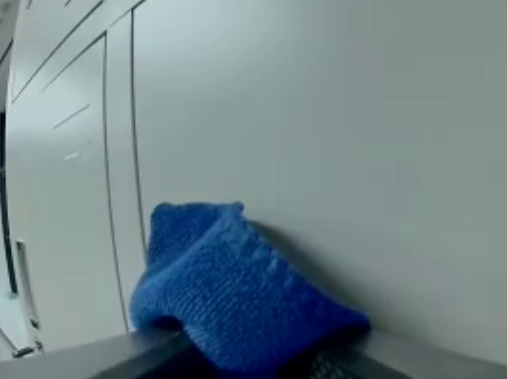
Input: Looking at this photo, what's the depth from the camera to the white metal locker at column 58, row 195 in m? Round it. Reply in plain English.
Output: 0.22 m.
